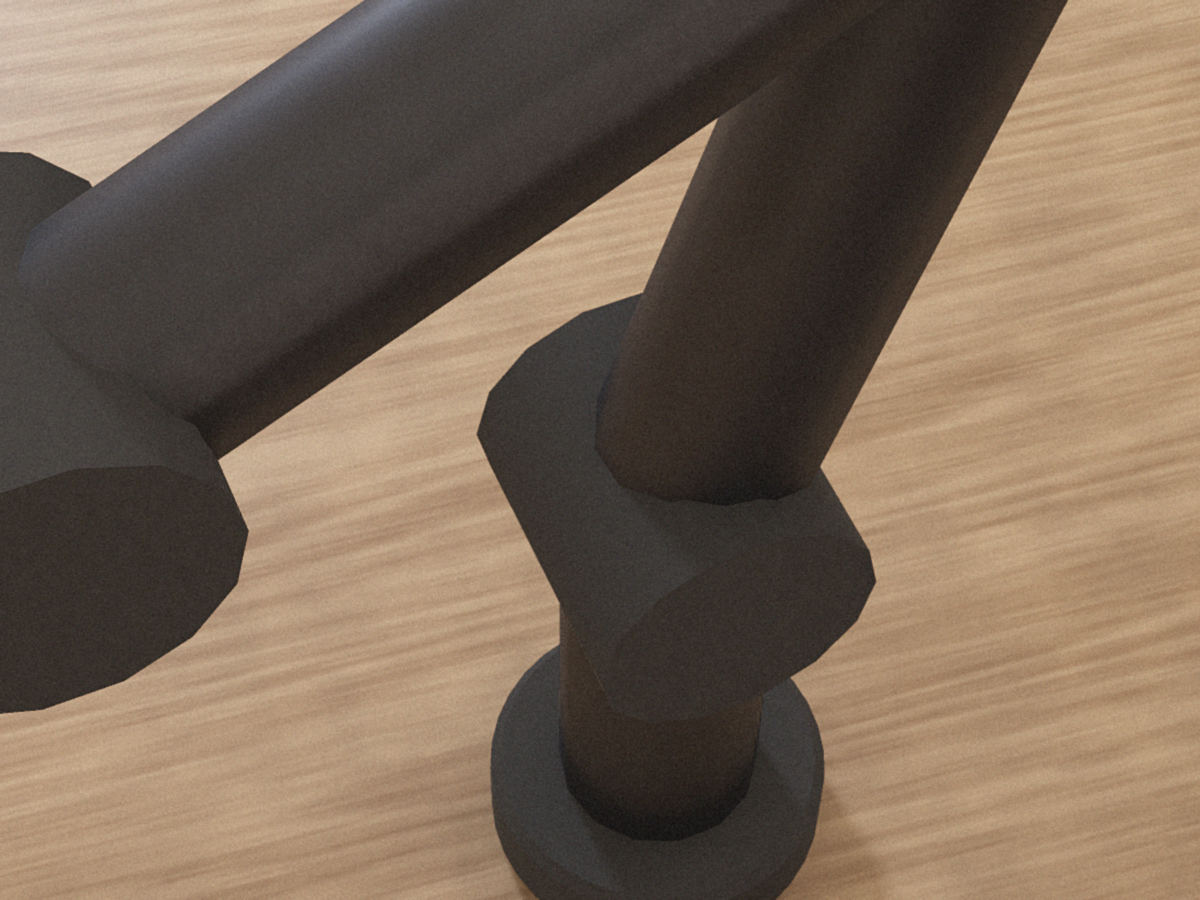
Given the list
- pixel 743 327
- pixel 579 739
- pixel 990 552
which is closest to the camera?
pixel 743 327

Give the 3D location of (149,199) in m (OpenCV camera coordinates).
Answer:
(-0.105, -0.058, 0.647)

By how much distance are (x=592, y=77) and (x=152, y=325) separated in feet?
0.38

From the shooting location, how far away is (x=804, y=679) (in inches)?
42.58

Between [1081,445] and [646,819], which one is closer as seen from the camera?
[646,819]

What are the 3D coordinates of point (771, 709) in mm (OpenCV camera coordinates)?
(64, 97, 1033)

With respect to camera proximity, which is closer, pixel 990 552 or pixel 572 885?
pixel 572 885

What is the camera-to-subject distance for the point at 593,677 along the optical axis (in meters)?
0.93

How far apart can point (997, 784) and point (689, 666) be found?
234mm

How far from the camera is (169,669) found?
3.545 feet

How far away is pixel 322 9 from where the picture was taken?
128.6cm

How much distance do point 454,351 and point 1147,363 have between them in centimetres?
29.3

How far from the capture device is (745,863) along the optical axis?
997 millimetres

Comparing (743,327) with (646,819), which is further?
(646,819)

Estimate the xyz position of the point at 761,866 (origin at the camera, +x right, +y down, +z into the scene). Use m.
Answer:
(0.058, 0.149, 0.997)

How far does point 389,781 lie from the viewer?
1.05m

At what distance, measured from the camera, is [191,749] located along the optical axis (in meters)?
1.06

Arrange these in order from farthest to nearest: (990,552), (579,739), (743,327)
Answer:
(990,552), (579,739), (743,327)

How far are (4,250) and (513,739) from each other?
416mm

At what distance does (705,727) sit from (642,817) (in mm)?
64

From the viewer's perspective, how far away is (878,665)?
1086mm

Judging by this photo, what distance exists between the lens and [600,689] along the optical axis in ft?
3.04

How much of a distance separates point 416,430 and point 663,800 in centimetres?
23.7
